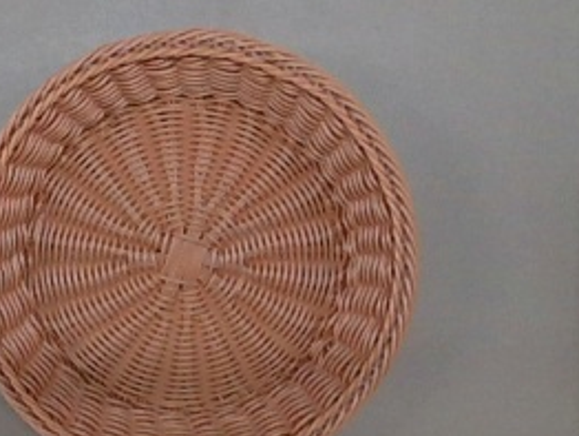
depth reading for point column 56, row 171 (cm):
56.3
the basket at pixel column 191, row 253 z distance from camera (cm):
58.5
point column 509, row 315 depth (from camera) (cm):
64.0
point column 288, row 279 observed depth (cm):
59.8
measured depth of point column 447, row 333 (cm):
63.3
lens-to-point column 12, row 52 distance (cm):
57.1
